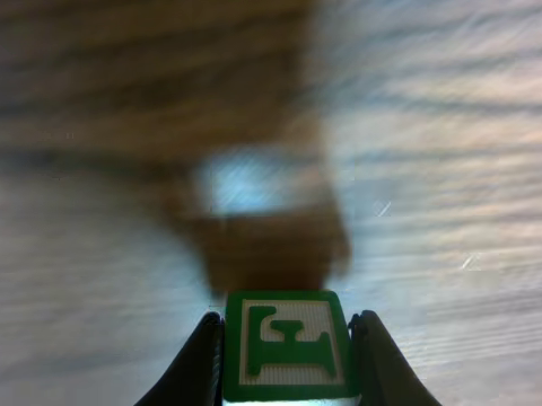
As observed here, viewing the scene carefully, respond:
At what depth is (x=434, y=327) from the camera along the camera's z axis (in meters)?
0.121

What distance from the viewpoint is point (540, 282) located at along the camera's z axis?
112mm

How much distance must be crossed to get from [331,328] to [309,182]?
0.036 meters

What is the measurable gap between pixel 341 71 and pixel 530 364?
0.487 feet

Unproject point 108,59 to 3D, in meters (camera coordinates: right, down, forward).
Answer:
(-0.028, -0.025, 0.064)

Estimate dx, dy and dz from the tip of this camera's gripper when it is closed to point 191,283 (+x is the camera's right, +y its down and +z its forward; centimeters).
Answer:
(-2.3, -1.3, 0.3)

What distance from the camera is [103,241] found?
0.088 m

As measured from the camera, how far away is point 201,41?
2.51 inches

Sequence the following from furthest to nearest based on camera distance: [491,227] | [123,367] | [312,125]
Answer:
[123,367] > [491,227] > [312,125]

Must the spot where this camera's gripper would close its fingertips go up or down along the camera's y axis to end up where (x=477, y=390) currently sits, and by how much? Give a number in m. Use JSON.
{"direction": "down", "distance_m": 0.046}

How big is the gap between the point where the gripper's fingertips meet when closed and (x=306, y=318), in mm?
10

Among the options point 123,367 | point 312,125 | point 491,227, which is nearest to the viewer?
point 312,125

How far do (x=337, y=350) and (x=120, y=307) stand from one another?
5.9cm

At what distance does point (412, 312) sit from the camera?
11.5cm

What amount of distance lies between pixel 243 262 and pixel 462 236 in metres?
0.059

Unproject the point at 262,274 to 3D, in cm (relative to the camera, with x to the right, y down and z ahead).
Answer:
(-0.2, 1.9, 9.8)

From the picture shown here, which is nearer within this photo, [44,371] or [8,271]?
[8,271]

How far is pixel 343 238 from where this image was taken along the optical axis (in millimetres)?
94

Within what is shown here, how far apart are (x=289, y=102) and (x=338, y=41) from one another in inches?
0.55

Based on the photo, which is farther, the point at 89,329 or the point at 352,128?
the point at 89,329

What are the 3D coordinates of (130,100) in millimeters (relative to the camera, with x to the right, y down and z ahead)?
(-26, -19, 69)

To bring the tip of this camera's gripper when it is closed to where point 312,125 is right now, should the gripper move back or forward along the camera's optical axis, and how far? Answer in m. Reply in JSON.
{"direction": "back", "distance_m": 0.020}

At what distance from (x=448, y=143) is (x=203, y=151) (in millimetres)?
53

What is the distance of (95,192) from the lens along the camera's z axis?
80 millimetres

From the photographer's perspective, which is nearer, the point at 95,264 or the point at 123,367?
the point at 95,264

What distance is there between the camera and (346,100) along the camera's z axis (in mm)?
72

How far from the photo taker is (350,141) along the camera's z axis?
0.078 metres
